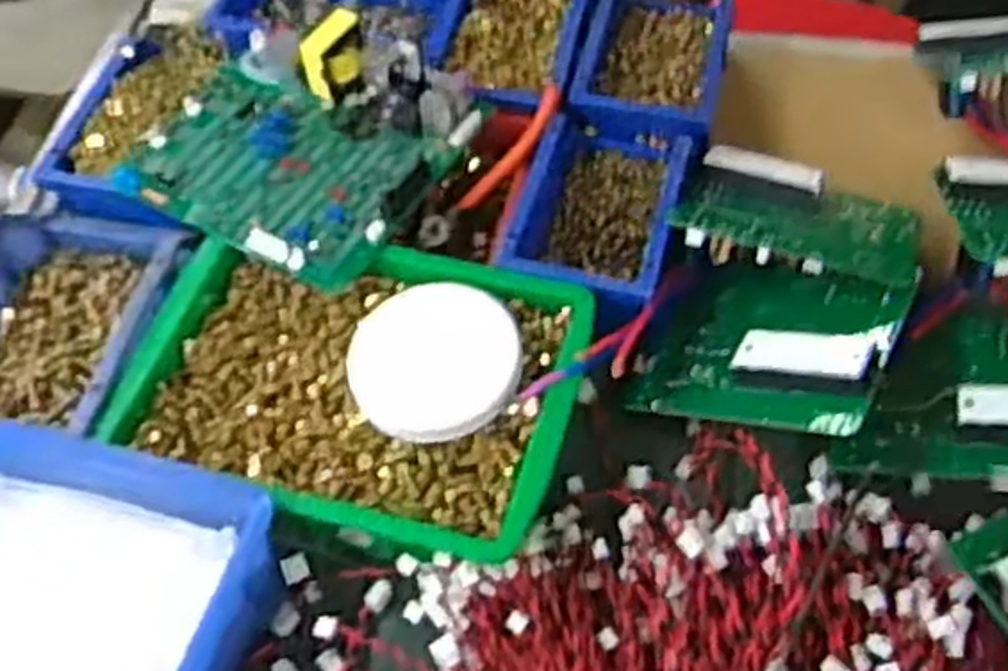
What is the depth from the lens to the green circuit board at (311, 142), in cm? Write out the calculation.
Edge pixels: (203, 239), (403, 39)
Real size across the line of sight: about 18.4 cm
Size in pixels = sqrt((403 - 203)^2 + (239 - 39)^2) = 283 px
Focal length: about 1140 px
Depth = focal length * real size / size in pixels = 1140 * 18.4 / 283 = 74.1 cm
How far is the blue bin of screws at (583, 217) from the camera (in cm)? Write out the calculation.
Edge pixels: (683, 134), (604, 329)
Real size across the line of sight: about 14.1 cm
Size in pixels = sqrt((683 - 604)^2 + (329 - 134)^2) = 210 px
Depth = focal length * real size / size in pixels = 1140 * 14.1 / 210 = 76.5 cm
